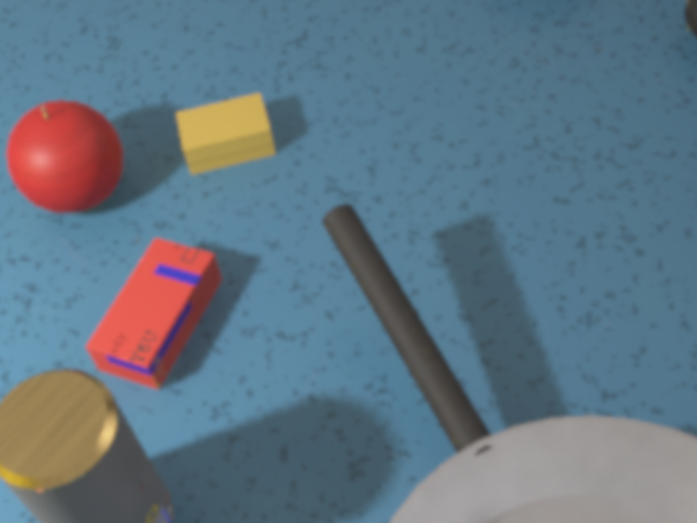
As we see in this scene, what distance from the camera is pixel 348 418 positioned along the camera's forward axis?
573 mm

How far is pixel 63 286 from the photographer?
65.5 cm

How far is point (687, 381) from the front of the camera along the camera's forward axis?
570 mm

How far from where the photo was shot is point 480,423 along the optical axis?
0.51 m

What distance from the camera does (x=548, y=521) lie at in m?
0.52
